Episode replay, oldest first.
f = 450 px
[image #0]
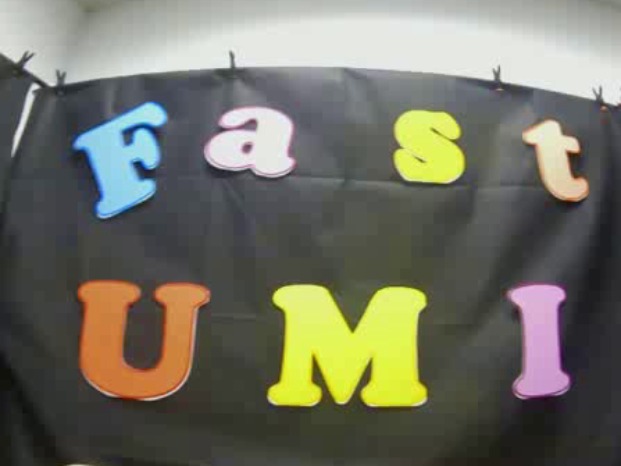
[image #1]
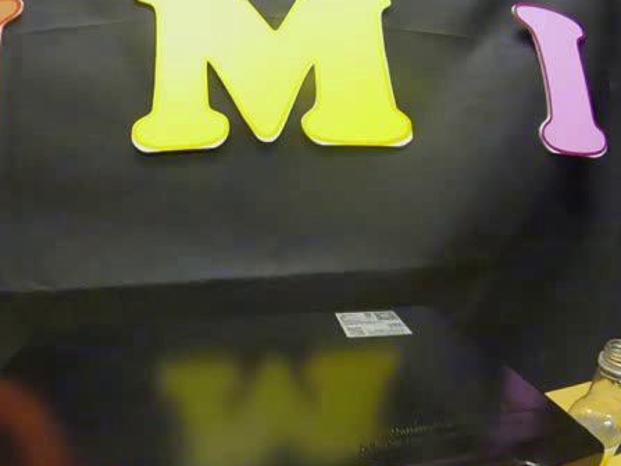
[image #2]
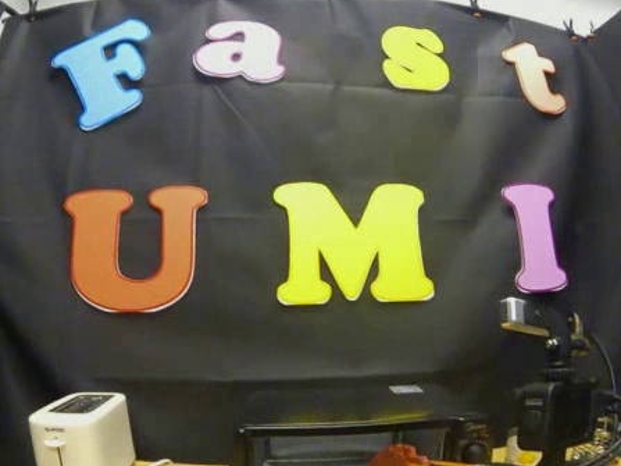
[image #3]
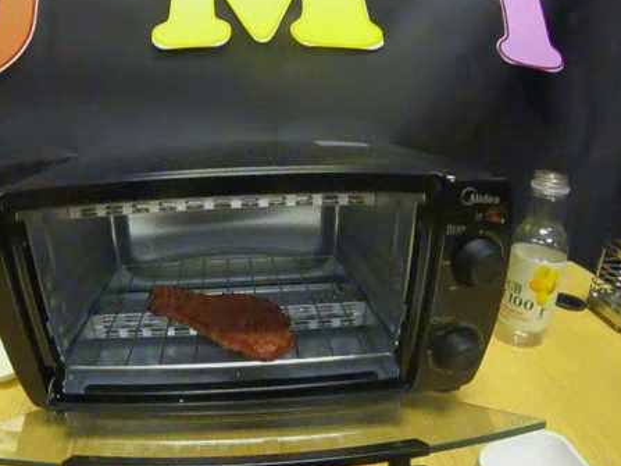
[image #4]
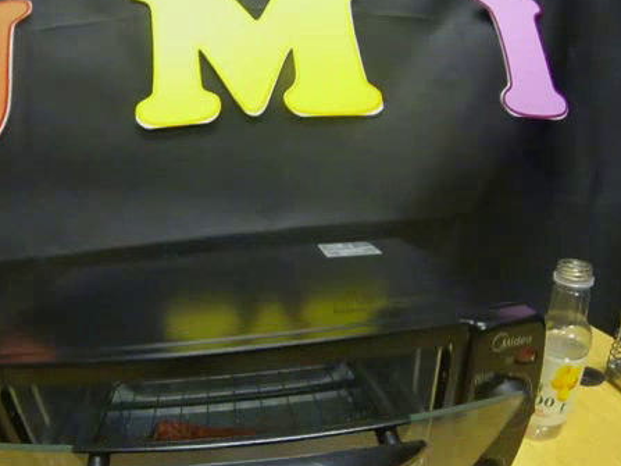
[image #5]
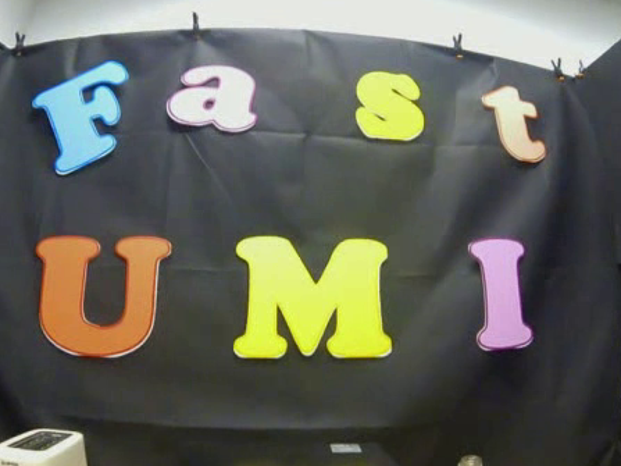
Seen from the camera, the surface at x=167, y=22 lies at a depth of 116.9 cm.
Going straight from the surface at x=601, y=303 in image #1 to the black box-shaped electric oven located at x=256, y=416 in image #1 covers 69.1 cm.
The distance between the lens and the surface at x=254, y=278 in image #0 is 92.5 cm.
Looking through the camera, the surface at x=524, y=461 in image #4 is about 31.7 cm away.
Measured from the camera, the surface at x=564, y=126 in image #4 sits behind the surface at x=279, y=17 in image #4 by 12.0 cm.
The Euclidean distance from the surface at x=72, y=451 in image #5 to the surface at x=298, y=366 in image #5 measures 47.8 cm.
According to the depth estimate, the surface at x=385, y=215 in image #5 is 102.0 cm from the camera.
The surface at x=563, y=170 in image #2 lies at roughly 102.6 cm from the camera.
